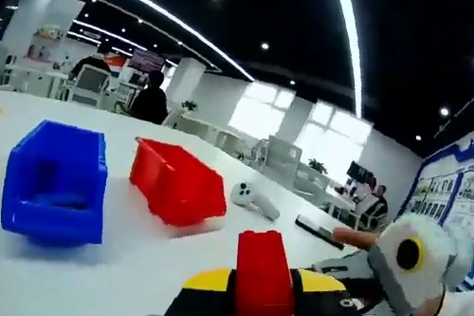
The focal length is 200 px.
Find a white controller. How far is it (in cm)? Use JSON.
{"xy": [245, 195], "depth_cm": 47.5}
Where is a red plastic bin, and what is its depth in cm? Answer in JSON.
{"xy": [193, 181], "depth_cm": 35.5}
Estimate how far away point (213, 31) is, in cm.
325.1
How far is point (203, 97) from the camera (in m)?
5.381
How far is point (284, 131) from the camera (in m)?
4.753
